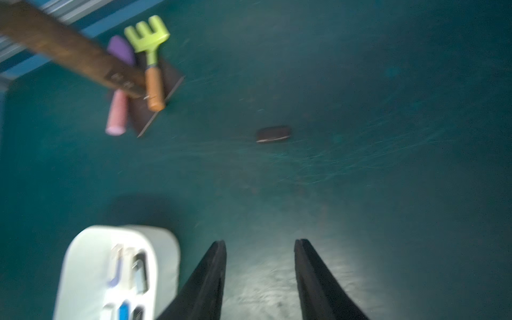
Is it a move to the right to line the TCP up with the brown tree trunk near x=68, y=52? No.
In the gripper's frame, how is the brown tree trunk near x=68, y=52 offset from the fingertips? 26.3 cm left, then 9.3 cm up, then 21.7 cm forward.
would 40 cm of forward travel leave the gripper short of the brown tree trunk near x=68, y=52 No.
